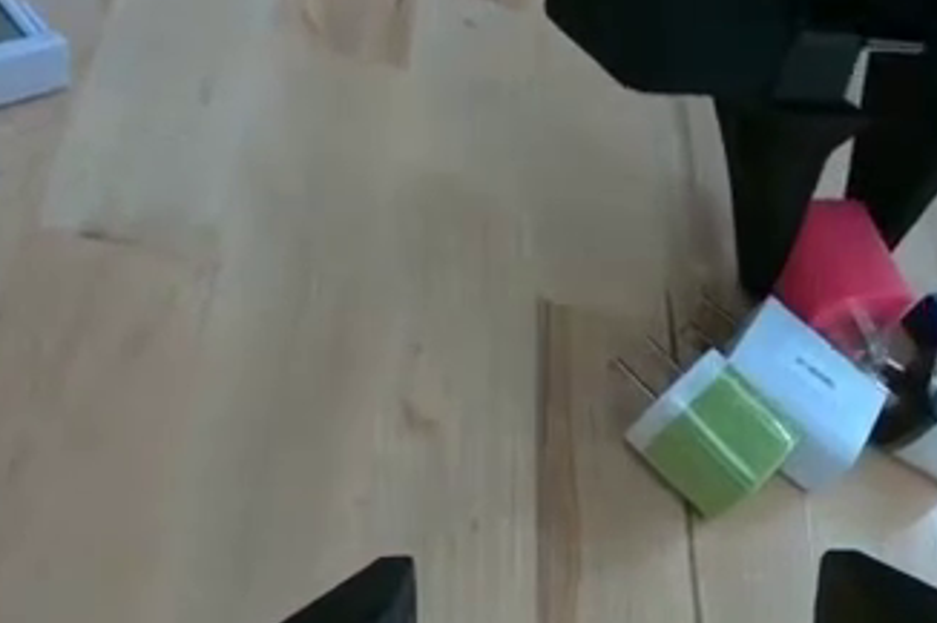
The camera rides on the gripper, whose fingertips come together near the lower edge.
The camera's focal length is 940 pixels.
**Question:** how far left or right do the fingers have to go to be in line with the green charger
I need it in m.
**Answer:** Right by 0.030 m

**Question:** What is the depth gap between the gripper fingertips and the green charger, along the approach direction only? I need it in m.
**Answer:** About 0.129 m

